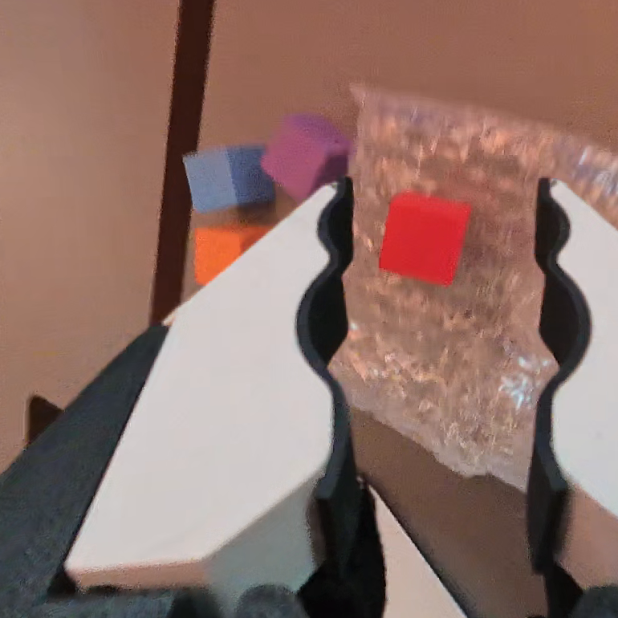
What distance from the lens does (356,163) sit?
24.1cm

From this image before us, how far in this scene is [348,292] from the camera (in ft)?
0.85

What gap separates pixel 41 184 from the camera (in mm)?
399

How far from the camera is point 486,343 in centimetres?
22.6

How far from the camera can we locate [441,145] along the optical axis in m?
0.22
